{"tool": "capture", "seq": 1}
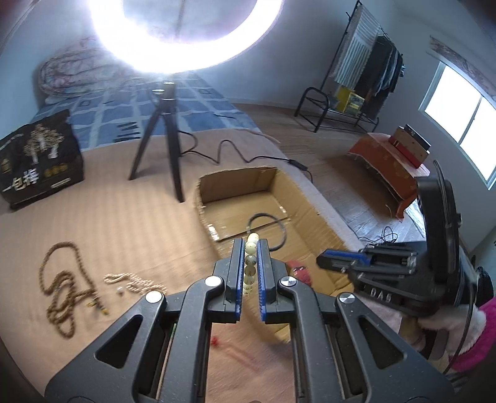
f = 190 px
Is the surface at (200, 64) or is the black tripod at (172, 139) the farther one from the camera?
The black tripod at (172, 139)
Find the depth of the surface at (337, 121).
2.270 metres
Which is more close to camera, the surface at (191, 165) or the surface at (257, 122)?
The surface at (191, 165)
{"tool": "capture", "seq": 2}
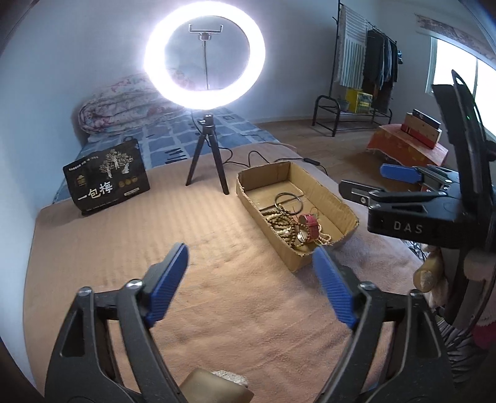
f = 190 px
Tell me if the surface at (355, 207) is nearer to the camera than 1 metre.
Yes
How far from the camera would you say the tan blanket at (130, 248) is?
0.342 metres
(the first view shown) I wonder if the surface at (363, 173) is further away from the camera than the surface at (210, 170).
Yes
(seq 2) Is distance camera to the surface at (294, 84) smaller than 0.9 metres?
No
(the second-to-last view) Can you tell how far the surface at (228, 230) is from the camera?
0.304 metres
